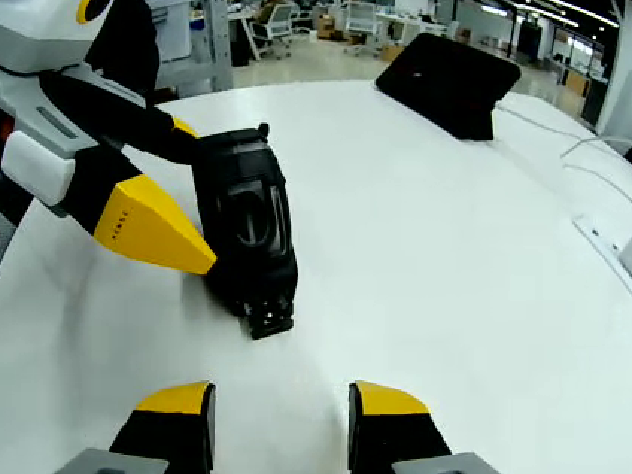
how far apart the tape measure at (251, 224) and point (291, 48)
Tell me briefly.
Answer: ~185.3 inches
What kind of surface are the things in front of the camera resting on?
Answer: They are on a smooth white tabletop.
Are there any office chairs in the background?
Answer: Yes, there are.
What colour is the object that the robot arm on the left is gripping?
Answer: It is black.
